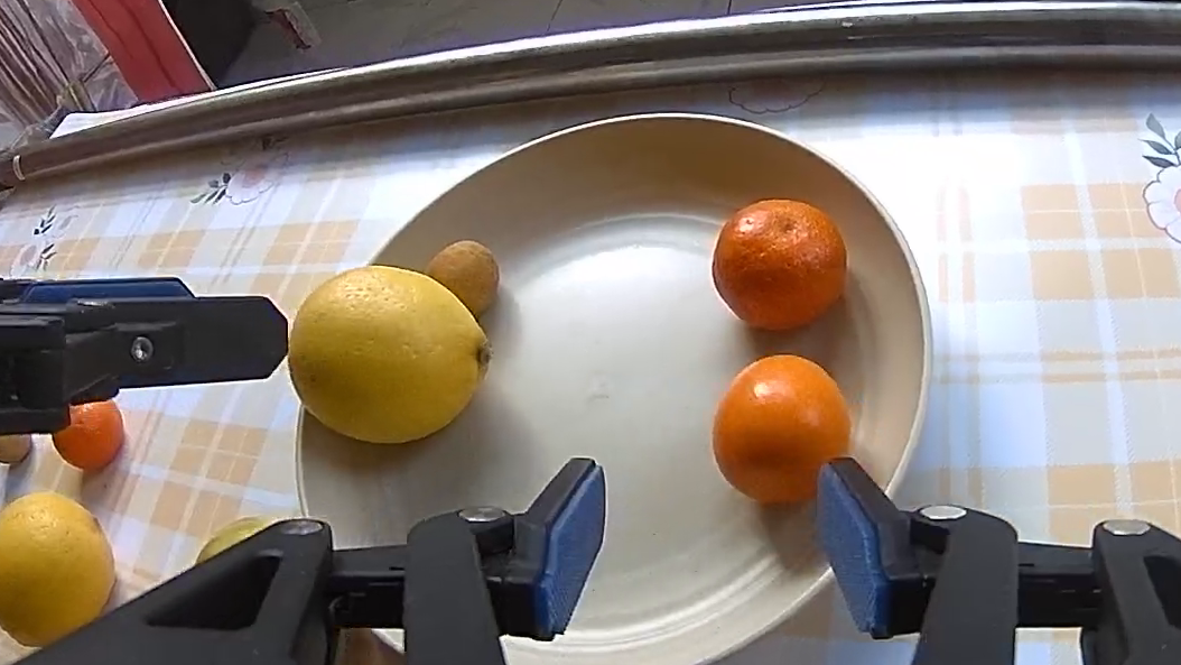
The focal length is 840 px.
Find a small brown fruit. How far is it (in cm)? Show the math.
Position in the image: (465, 266)
Endpoints: (444, 249), (496, 295)
Apparent size = sqrt((496 - 444)**2 + (295 - 249)**2) = 69 px
True size ~ 2.4 cm
Distance from the camera = focal length * true size / apparent size = 840 * 2.4 / 69 = 29.2 cm
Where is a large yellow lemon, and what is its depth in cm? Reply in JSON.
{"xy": [384, 352], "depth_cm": 22.3}
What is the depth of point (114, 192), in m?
0.423
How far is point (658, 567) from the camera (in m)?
0.215
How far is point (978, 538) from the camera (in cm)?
8.7
